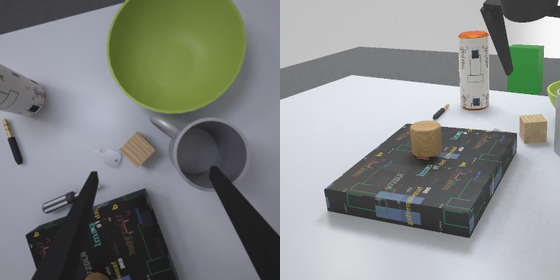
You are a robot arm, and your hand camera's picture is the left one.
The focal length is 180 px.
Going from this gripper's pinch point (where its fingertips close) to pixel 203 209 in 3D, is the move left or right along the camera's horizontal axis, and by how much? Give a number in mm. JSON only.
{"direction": "right", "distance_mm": 73}

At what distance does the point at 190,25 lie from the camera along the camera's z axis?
232 mm

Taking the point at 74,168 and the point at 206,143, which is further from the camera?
the point at 74,168

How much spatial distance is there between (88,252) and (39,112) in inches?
8.10

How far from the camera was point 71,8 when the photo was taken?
122.6 centimetres

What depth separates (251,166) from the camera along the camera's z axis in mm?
235

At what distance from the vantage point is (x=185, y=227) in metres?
0.242

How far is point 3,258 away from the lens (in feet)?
0.887

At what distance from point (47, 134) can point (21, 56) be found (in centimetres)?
12.7

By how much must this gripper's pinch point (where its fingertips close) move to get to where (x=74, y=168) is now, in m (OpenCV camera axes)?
(-0.107, 0.012, 0.107)

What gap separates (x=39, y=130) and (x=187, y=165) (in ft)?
0.725

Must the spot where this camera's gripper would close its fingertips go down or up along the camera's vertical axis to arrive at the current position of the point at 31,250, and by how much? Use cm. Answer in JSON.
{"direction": "down", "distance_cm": 11.6}

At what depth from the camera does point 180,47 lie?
9.57 inches

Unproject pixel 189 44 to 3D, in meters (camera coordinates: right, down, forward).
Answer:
(0.067, -0.129, 0.241)

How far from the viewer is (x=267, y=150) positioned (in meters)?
0.233

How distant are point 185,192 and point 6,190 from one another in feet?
0.872

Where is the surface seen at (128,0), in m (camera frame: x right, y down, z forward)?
(-0.013, -0.156, 0.201)

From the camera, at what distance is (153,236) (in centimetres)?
21.8

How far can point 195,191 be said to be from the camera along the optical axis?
242mm

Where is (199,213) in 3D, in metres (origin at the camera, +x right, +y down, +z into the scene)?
(0.080, 0.098, 0.241)

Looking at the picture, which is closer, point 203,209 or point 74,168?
point 203,209

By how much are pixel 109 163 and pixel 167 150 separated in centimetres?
8.3

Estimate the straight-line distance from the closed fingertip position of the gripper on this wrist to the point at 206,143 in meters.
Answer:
0.116

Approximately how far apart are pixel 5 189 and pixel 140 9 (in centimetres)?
31.4
